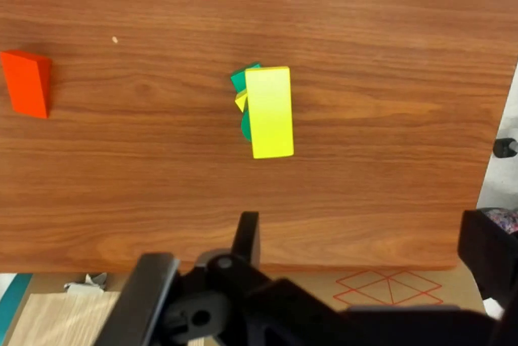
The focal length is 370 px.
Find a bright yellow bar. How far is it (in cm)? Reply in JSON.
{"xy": [266, 79], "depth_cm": 22.5}
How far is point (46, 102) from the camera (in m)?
0.352
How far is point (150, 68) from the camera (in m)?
0.353
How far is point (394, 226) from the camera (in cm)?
44.7
